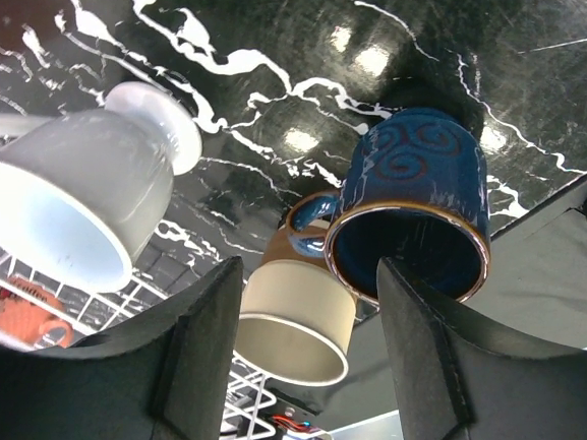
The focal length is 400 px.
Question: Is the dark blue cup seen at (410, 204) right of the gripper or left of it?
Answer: right

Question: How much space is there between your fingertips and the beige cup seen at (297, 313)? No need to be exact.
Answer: 7 cm

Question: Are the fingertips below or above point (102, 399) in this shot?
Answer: above

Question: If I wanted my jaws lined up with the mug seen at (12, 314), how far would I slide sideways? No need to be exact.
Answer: left: 30 cm

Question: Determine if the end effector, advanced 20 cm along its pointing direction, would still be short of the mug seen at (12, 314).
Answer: nope

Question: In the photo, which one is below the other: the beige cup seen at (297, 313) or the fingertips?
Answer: the beige cup seen at (297, 313)

